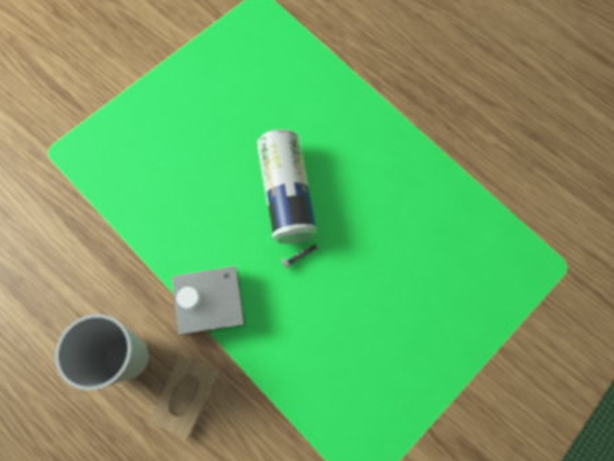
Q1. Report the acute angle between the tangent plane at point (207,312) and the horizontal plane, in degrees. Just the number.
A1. 0

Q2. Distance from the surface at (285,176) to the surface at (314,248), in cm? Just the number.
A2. 9.4

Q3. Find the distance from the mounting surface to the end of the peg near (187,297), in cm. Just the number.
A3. 1.5

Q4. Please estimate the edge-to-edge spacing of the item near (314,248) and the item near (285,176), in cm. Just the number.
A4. 0.7

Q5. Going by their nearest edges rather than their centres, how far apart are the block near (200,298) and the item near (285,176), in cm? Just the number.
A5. 5.4

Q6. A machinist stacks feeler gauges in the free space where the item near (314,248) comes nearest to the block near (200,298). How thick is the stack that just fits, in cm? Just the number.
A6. 5.3

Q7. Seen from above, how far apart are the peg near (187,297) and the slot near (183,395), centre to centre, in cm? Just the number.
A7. 10.4

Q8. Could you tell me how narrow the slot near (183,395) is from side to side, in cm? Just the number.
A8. 2.4

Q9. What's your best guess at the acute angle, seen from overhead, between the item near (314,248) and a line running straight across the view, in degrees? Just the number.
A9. 31

